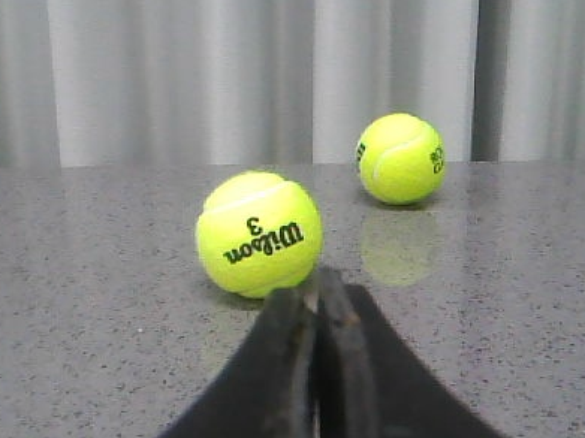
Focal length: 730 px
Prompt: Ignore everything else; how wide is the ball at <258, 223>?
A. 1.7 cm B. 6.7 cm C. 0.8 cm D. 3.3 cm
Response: B

